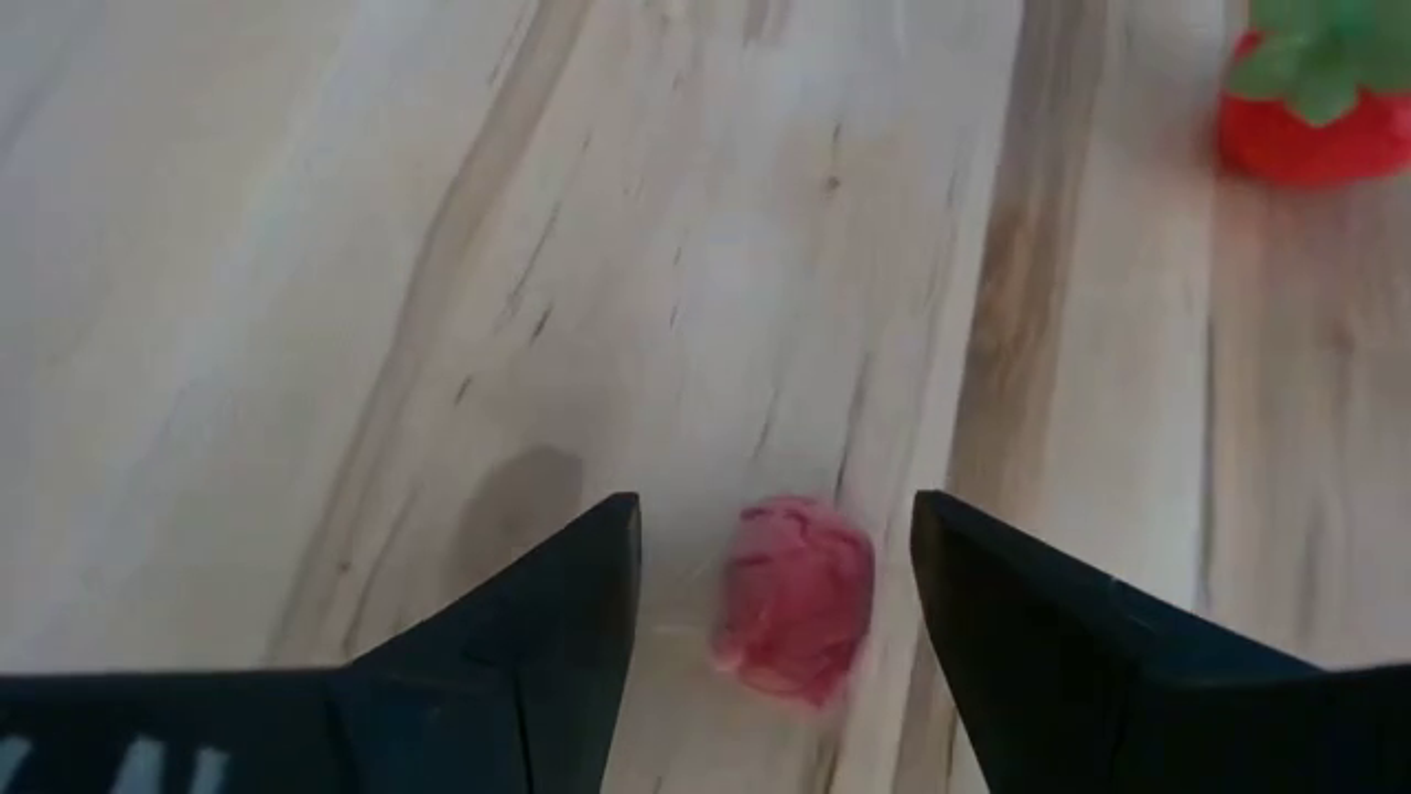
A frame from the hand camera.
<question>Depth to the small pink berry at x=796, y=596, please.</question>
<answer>Approx. 0.091m</answer>
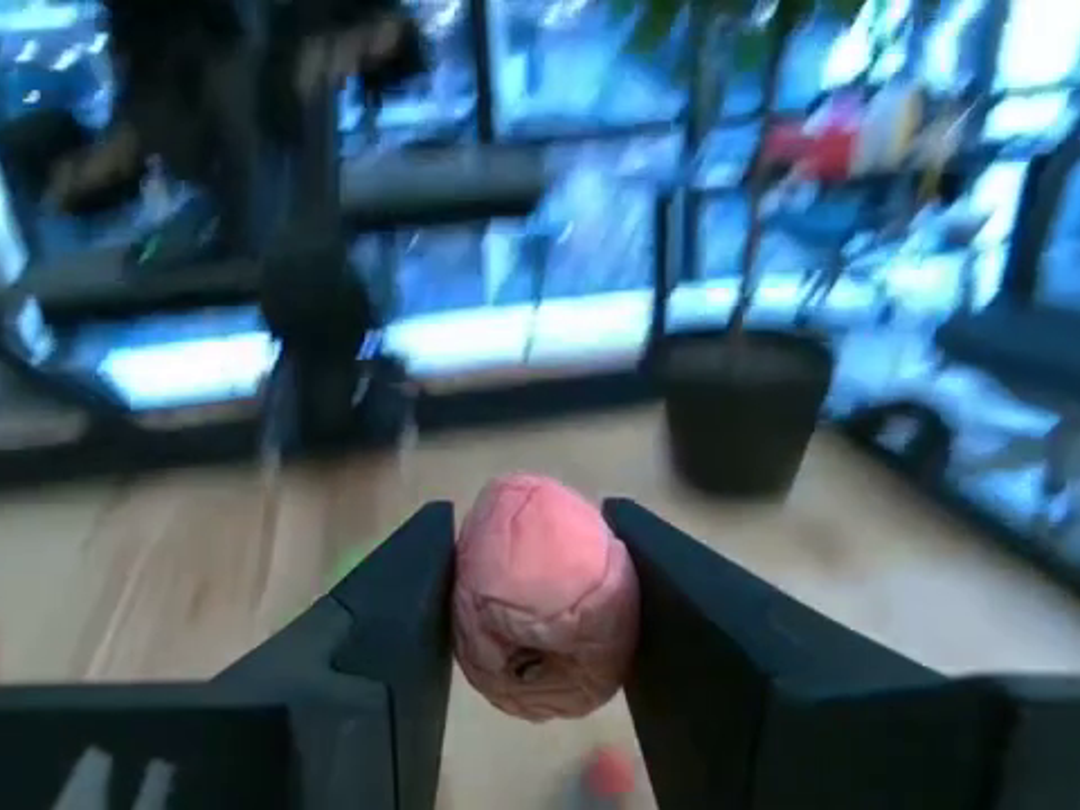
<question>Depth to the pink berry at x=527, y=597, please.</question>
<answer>Approx. 0.079m</answer>
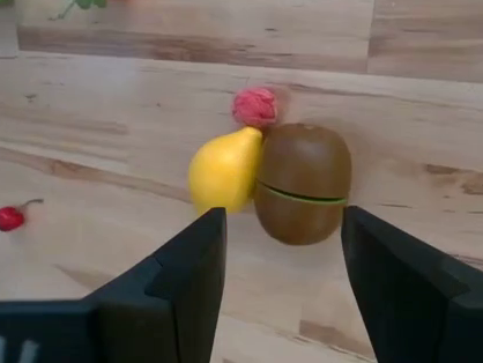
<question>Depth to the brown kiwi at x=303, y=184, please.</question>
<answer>Approx. 0.186m</answer>
